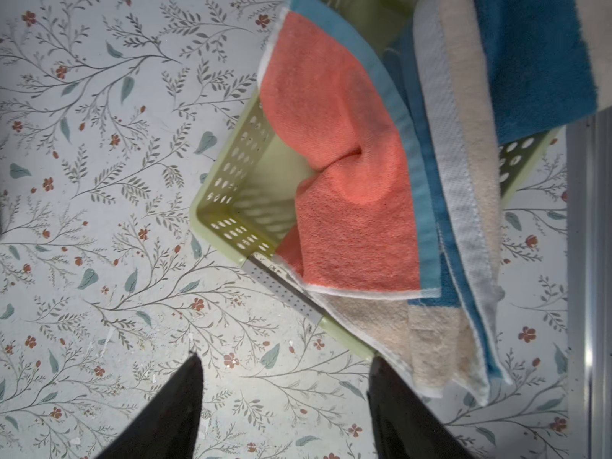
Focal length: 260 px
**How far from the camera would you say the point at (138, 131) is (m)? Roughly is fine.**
Estimated at 0.30 m.

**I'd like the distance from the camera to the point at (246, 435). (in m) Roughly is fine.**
That's 0.32 m.

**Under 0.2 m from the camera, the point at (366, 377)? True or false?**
false

